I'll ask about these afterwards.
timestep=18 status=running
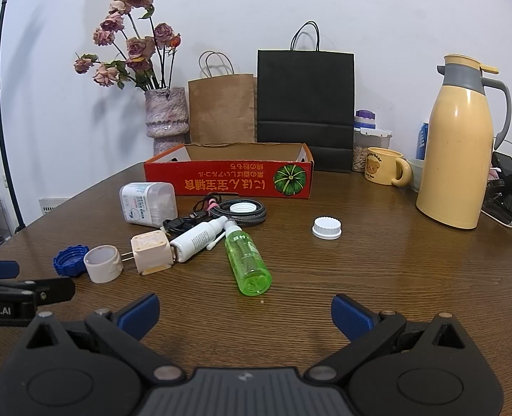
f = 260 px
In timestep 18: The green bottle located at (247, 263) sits 24.6 cm from the camera.
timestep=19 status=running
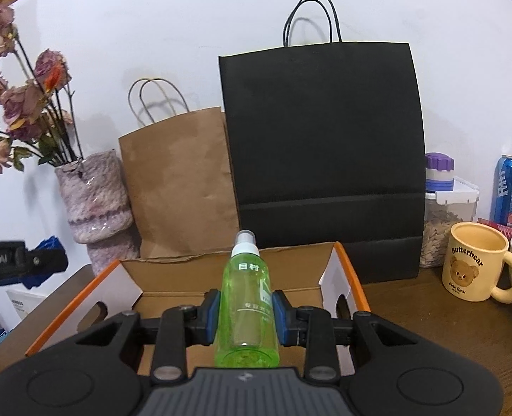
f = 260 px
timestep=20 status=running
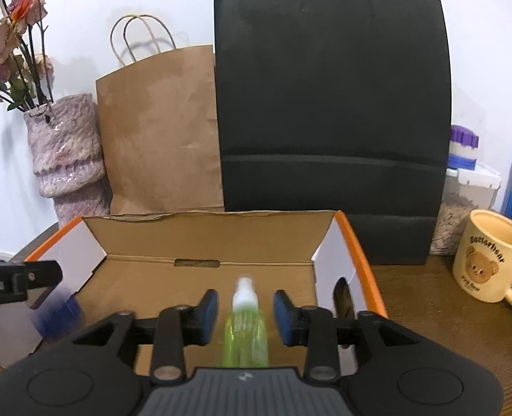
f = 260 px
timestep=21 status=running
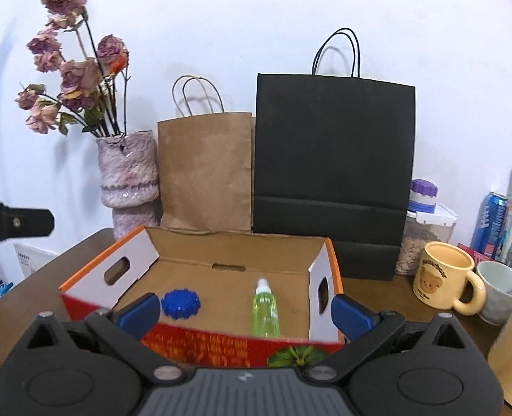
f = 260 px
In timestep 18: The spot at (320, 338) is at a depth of 19.5 cm.
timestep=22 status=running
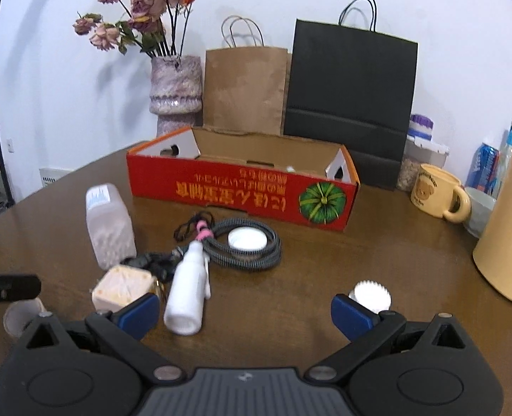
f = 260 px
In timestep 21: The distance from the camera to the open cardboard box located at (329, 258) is 35.5 cm.
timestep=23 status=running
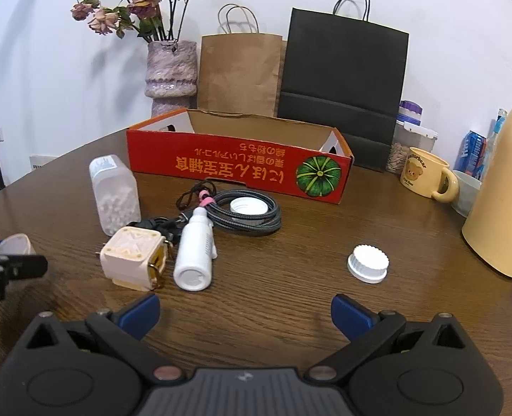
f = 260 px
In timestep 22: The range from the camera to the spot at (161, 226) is 31.7 cm.
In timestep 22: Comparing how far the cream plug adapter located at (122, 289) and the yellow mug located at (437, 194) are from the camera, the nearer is the cream plug adapter.
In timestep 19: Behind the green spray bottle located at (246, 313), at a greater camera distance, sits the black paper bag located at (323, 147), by 20.1 cm.
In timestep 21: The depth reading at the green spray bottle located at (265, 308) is 31.1 cm.
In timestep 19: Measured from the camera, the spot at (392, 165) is 29.8 cm away.
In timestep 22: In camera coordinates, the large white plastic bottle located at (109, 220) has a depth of 22.2 cm.
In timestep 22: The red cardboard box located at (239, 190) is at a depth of 34.3 cm.
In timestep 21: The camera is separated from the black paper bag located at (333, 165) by 39.0 cm.
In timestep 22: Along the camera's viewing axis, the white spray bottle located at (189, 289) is 19.2 cm out.
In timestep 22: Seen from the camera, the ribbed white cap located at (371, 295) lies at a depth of 21.2 cm.
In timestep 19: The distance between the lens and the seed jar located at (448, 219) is 31.0 cm.
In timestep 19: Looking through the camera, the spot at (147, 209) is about 43.5 cm away.
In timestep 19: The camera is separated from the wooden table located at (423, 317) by 25.1 cm.
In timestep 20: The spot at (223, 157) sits 27.8 cm from the camera.
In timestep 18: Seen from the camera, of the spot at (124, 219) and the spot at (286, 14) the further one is the spot at (286, 14).
